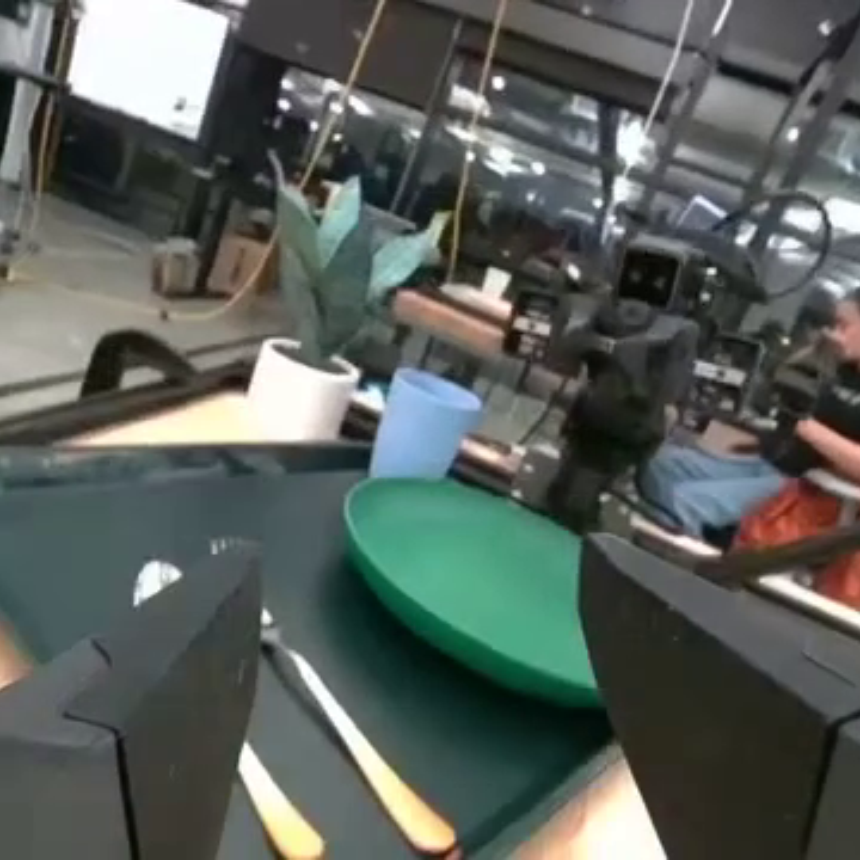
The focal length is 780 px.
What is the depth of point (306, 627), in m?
0.440
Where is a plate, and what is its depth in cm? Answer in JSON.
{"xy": [495, 574], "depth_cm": 57.1}
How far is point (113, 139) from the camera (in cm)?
504.1
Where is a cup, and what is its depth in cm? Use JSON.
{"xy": [426, 428], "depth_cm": 63.2}
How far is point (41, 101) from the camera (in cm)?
380.5
